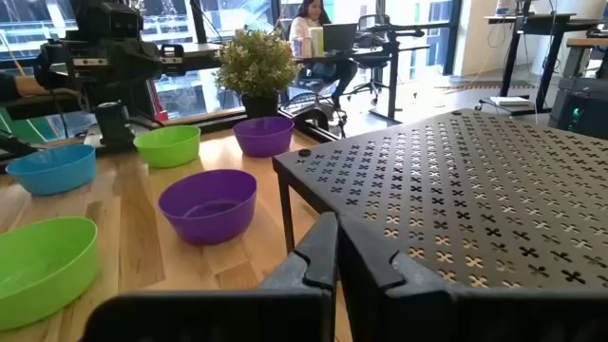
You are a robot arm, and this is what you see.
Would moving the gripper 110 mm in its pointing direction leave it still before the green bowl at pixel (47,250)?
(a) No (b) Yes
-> b
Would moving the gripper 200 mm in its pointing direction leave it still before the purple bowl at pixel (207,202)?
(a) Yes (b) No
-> a
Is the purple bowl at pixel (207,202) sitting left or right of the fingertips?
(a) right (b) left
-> b
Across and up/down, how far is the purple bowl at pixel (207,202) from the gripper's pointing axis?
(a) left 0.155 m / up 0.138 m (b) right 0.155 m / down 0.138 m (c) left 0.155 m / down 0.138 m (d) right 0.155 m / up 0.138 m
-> c
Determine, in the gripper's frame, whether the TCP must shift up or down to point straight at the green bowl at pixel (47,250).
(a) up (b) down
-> b
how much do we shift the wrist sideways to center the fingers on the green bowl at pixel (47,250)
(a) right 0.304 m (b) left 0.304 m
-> b
